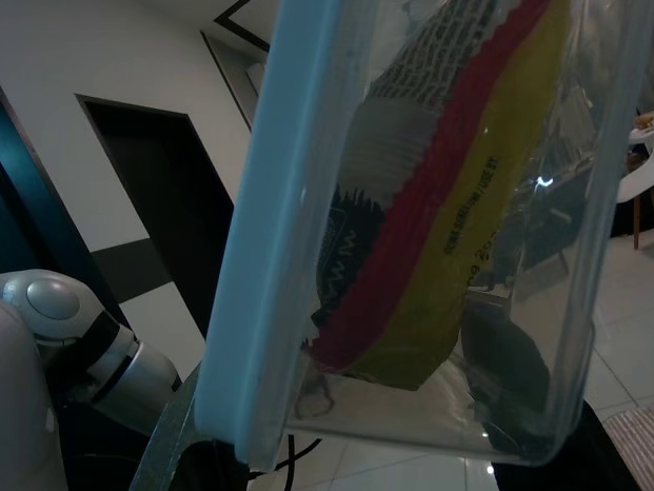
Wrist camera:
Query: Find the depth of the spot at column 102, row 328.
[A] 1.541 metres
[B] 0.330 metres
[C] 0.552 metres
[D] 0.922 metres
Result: [B]
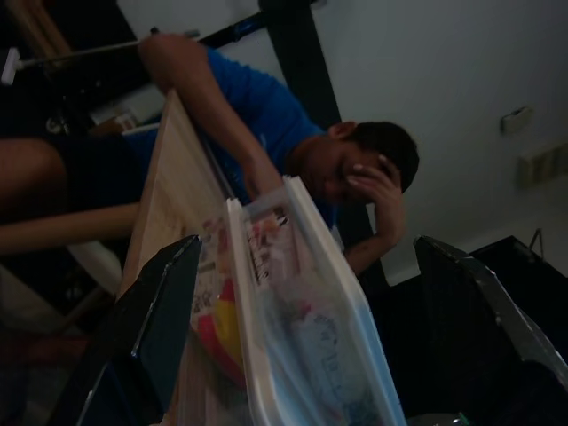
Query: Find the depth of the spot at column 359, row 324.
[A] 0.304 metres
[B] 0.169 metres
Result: [B]
